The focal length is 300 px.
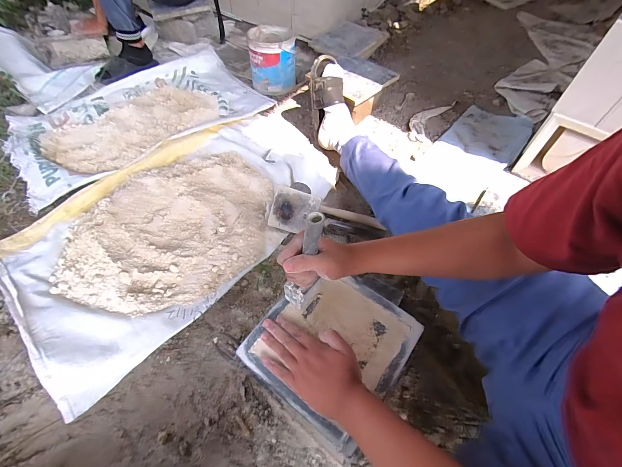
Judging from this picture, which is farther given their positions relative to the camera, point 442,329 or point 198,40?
point 198,40

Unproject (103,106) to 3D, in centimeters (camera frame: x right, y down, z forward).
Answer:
(-75.9, -46.3, 109.6)

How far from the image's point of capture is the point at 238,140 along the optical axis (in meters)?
1.006

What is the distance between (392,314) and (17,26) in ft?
6.849

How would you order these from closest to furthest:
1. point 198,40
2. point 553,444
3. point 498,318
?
point 553,444 < point 498,318 < point 198,40

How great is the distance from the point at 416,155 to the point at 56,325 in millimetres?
1061

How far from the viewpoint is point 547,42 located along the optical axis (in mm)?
1526

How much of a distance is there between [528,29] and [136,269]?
2.190 m

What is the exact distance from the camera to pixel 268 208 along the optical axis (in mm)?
860

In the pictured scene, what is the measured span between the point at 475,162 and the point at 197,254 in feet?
2.932

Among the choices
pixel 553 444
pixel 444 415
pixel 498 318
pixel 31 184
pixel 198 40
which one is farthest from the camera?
pixel 198 40

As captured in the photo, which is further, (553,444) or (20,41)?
(20,41)

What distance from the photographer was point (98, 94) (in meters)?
1.127

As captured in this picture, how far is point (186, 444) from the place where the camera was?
0.546 m

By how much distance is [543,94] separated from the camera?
118.0 cm

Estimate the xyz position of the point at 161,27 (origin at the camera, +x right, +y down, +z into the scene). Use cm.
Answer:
(-67.0, -92.5, 134.4)

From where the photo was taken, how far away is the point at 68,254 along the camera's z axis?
718mm

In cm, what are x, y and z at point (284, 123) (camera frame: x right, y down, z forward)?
(-9.7, -40.0, 109.3)

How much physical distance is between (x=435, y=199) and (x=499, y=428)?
0.391 meters

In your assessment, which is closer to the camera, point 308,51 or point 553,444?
point 553,444

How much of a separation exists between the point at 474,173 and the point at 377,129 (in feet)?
1.200

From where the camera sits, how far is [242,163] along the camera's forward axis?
0.941 metres

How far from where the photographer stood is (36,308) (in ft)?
2.084
